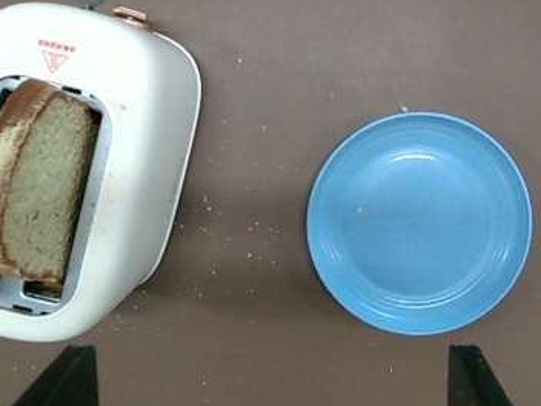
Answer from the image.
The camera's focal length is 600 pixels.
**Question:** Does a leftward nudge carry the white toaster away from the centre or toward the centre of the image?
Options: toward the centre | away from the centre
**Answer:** away from the centre

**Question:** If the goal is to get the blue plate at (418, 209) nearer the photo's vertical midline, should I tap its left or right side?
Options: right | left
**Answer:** right

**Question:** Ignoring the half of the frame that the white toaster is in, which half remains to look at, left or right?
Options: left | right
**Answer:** right

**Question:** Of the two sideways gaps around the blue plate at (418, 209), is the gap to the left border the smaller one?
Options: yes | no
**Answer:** no

